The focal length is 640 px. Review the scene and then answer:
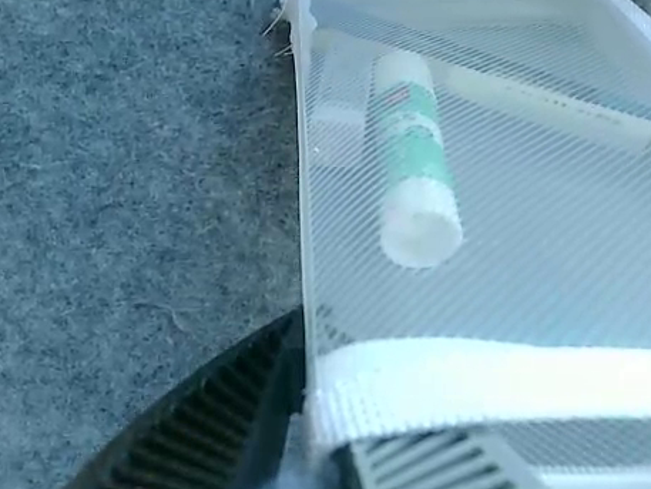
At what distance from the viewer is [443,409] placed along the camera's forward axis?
0.326ft

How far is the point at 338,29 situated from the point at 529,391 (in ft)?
0.591

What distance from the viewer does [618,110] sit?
0.730 ft

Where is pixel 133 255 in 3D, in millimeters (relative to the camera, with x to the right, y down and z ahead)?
(-74, 4, 248)

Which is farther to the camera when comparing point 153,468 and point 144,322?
point 144,322

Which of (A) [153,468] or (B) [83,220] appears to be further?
(B) [83,220]

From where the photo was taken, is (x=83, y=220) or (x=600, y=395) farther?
(x=83, y=220)

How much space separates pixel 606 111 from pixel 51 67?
0.209 meters

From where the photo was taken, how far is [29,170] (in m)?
0.251

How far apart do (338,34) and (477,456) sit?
0.624 ft

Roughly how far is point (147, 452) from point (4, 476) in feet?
0.593

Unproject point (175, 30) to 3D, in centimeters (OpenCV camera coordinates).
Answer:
(-6.0, -8.6, 25.9)

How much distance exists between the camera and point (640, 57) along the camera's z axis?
233mm

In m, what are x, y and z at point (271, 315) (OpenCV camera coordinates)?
(-0.021, 0.027, 0.247)

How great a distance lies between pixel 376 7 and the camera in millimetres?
251

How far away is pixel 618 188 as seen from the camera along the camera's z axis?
0.678ft

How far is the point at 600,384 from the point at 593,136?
0.433 ft

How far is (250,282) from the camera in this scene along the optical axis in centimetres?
24.9

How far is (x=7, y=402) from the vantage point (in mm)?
241

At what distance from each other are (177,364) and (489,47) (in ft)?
0.556

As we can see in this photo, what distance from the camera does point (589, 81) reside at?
0.766ft
